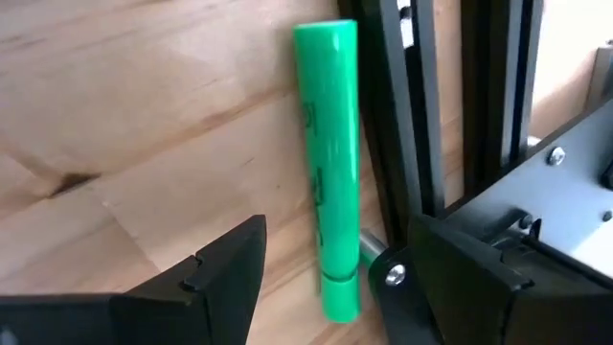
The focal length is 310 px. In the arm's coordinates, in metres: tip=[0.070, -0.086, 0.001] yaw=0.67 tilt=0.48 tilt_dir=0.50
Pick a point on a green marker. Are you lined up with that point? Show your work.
Green marker: pixel (329, 163)
Where the gripper would land: (335, 218)
Gap right in the picture ~ -0.003 m
Gap up in the picture ~ 0.022 m
Picture right, in the arm's axes = (cos(yaw), sin(yaw)) = (cos(0.67), sin(0.67)) = (0.784, 0.621)
Picture up, in the arm's axes = (-sin(yaw), cos(yaw)) = (-0.621, 0.784)
Move = gap right * picture right + gap up * picture up = -0.003 * (0.784, 0.621) + 0.022 * (-0.621, 0.784) = (-0.016, 0.015) m
Target = tip + move = (0.070, -0.086) + (-0.016, 0.015) = (0.054, -0.071) m
Length of the move = sqrt((-0.016)**2 + 0.015**2) = 0.022 m
Lined up (within 0.02 m)? 0.022 >= 0.02, so no
